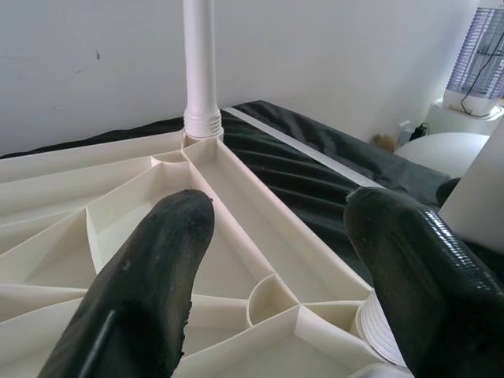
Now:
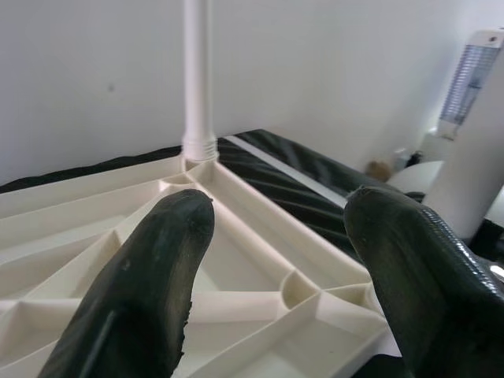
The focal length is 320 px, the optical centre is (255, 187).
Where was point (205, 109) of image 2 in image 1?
[201, 74]
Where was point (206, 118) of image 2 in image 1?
[202, 84]
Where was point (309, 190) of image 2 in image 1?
[313, 161]
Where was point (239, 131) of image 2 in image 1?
[238, 102]
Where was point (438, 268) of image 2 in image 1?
on the gripper
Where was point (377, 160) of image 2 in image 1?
[381, 133]
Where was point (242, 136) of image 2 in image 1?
[242, 108]
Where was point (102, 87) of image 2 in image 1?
[89, 53]
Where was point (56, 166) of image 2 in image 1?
[44, 141]
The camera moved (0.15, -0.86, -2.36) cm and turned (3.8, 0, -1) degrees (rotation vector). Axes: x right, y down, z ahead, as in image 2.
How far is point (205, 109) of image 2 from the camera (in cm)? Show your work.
Match in image 1: (201, 74)
Lens distortion: small
Corrected for the turn = (201, 74) rotated by (-3.8, 0, 1) degrees = (204, 96)
Shift in y = 96 - 109 = -13 px
Pixels from centre = 96 - 187 = -91 px
Depth = (focal length × move down - pixels from centre × move ahead) / shift = (320 × (-0.86) - (-91) × (-2.36)) / (-13) = (-275.2 - 214.76) / (-13) = -489.96 / (-13) = 37.7 cm
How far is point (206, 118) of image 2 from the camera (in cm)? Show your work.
Match in image 1: (202, 84)
Lens distortion: small
Corrected for the turn = (202, 84) rotated by (-3.8, 0, 1) degrees = (205, 106)
Shift in y = 106 - 118 = -12 px
Pixels from centre = 106 - 187 = -81 px
Depth = (focal length × move down - pixels from centre × move ahead) / shift = (320 × (-0.86) - (-81) × (-2.36)) / (-12) = (-275.2 - 191.16) / (-12) = -466.36 / (-12) = 38.9 cm
